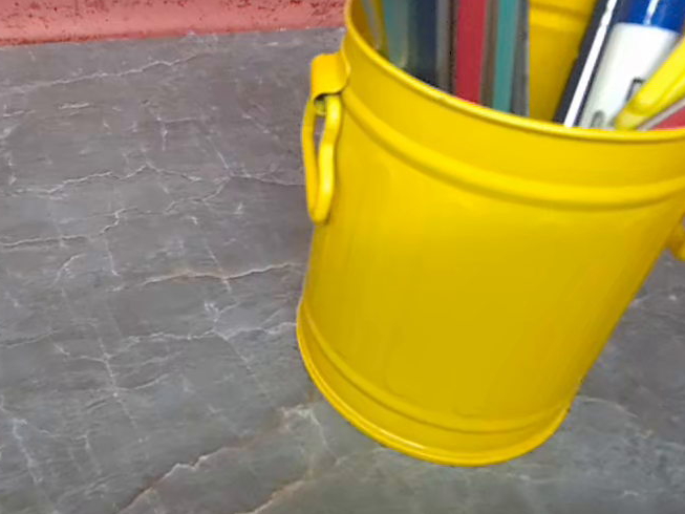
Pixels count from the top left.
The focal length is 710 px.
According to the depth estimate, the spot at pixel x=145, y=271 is 0.271 m from the camera.
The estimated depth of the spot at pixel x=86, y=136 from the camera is 0.325 m.
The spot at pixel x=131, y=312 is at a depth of 0.255 m.
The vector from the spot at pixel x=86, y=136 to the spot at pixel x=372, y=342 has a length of 0.187 m.
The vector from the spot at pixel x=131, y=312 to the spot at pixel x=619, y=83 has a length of 0.165 m.
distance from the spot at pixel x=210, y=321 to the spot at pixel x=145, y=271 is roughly 0.035 m
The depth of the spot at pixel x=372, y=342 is 0.217 m.
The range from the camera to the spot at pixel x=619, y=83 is 0.214 m.
